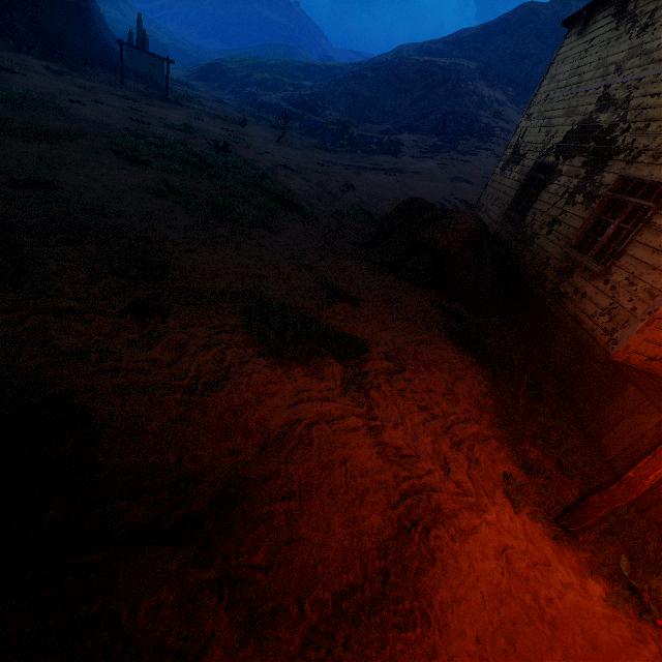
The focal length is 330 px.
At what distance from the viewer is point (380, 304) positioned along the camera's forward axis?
6.32 m

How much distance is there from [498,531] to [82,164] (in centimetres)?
1015

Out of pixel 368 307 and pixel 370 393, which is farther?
pixel 368 307

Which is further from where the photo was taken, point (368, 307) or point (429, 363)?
point (368, 307)

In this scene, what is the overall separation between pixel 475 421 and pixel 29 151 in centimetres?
995

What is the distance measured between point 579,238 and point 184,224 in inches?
308

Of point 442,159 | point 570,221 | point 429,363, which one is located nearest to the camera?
point 429,363

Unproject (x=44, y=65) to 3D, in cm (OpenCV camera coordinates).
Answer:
(-1374, -1275, 1591)

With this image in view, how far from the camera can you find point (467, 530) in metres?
3.01

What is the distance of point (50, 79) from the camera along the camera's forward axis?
14289 mm

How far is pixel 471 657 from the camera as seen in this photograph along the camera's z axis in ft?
7.36

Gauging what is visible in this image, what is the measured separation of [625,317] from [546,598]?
13.6ft

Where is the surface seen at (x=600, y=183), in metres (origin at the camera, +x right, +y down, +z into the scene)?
(5.25, -2.87, 6.45)

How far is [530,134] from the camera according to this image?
34.1 feet

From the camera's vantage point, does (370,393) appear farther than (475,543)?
Yes

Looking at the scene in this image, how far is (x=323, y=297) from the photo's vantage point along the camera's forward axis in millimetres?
5887

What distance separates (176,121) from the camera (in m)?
15.7

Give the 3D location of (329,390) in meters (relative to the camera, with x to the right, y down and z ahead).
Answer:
(-0.02, 0.71, 3.97)

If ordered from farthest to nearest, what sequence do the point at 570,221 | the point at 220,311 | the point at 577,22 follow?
the point at 577,22 → the point at 570,221 → the point at 220,311

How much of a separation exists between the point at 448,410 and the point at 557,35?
179ft

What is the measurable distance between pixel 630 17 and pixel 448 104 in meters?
27.7

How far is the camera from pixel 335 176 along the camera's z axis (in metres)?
16.9

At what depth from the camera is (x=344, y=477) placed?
3.06 m
